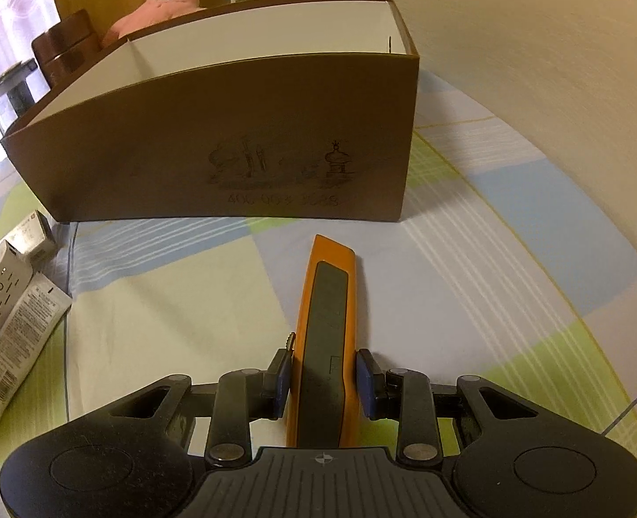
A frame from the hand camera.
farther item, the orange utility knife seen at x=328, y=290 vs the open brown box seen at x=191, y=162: the open brown box
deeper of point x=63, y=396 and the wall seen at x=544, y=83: the wall seen at x=544, y=83
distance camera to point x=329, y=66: 13.7 cm
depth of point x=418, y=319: 18.3 cm
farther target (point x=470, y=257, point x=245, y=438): point x=470, y=257
